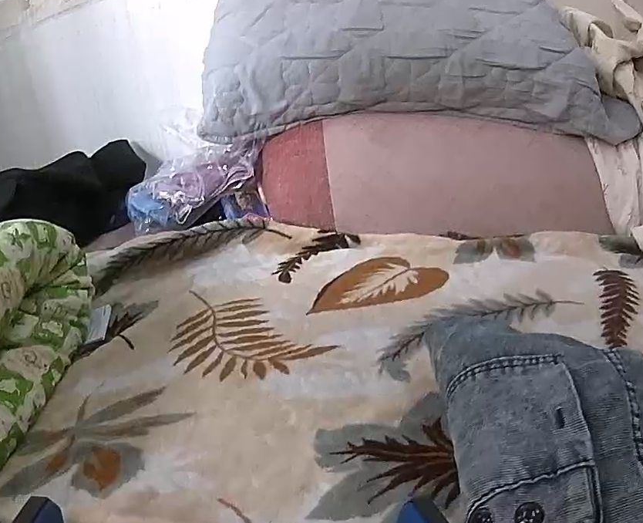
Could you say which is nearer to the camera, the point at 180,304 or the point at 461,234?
the point at 180,304

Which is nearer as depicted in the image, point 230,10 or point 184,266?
point 184,266

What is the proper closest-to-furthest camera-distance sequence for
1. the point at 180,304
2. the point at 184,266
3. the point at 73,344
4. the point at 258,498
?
the point at 258,498 → the point at 73,344 → the point at 180,304 → the point at 184,266

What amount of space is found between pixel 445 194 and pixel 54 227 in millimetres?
507

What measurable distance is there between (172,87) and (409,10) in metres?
0.502

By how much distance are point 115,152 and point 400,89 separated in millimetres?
568

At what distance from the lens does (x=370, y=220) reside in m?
0.674

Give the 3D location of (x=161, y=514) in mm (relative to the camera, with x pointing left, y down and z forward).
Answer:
(99, 159, 256)

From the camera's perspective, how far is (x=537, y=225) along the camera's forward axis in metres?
0.656

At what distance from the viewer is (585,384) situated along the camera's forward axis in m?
0.232

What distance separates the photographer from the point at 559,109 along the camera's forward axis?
61.2 centimetres

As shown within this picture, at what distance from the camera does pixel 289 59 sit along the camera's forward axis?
2.068ft

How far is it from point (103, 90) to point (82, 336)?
67.3 centimetres

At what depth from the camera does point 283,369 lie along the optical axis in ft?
1.343

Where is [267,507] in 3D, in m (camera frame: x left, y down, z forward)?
(0.031, 0.154, 0.269)

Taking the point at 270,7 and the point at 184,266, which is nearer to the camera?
the point at 184,266

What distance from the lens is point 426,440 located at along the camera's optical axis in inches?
12.70

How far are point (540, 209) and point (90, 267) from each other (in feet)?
2.064

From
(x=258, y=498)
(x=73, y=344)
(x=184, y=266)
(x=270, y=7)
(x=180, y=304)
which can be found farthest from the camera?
(x=270, y=7)

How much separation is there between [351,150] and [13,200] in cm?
47.5

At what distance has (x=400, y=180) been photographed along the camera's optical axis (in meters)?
0.664

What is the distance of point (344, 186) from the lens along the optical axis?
671 millimetres

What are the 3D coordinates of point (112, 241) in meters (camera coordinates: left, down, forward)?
(0.310, -0.039, 0.666)
